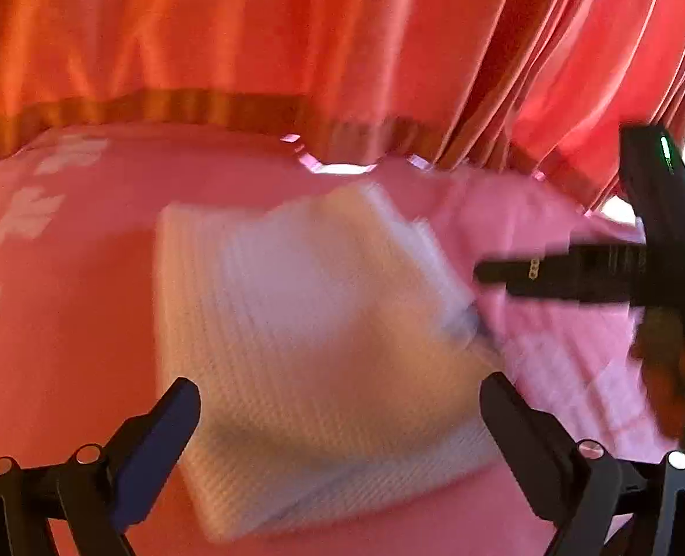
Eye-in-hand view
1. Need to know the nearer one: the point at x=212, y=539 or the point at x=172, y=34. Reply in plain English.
The point at x=212, y=539.
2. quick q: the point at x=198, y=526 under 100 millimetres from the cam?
no
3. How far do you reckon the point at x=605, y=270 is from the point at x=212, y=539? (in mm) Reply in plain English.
About 263 millimetres apart.
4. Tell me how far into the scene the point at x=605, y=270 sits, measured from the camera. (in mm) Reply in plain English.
Roughly 137 millimetres.
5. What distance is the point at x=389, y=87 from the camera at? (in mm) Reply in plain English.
That's 417 millimetres.
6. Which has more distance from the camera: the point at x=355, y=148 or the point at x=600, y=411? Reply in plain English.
Farther: the point at x=355, y=148
